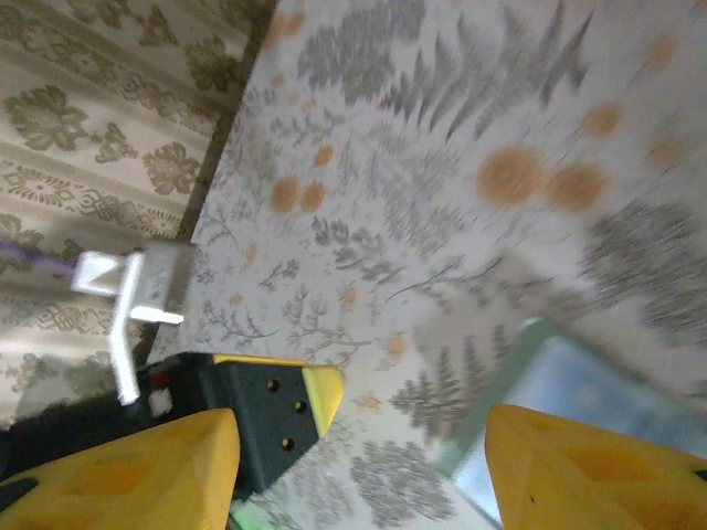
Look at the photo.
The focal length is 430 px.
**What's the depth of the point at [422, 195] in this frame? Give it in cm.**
approximately 30.5 cm

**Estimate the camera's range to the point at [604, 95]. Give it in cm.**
approximately 23.9 cm

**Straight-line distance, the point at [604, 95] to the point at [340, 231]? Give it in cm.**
approximately 20.0 cm

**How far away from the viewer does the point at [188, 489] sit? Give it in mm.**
approximately 69 mm

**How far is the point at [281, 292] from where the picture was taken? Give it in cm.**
approximately 38.2 cm

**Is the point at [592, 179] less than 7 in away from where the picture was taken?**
no

